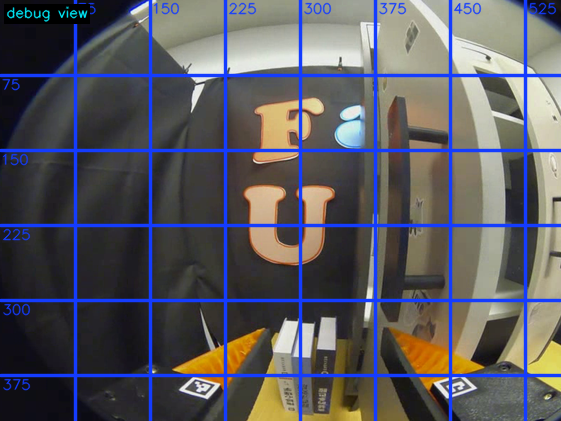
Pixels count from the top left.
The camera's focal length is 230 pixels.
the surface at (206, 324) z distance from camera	77 centimeters
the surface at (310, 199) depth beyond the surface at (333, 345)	45 centimeters
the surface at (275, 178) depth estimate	82 centimeters
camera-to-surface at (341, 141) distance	78 centimeters
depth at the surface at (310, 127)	81 centimeters
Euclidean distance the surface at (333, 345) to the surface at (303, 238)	48 centimeters
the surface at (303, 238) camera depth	78 centimeters
